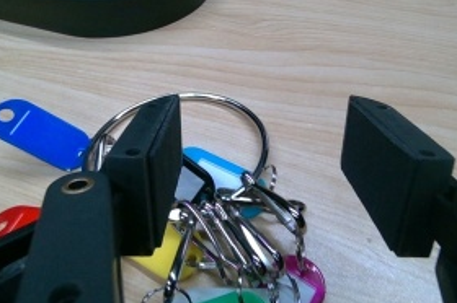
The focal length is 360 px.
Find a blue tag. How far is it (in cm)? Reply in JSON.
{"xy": [25, 124], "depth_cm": 16.1}
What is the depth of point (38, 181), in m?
0.17
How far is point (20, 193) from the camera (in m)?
0.16
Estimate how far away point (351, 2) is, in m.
0.28
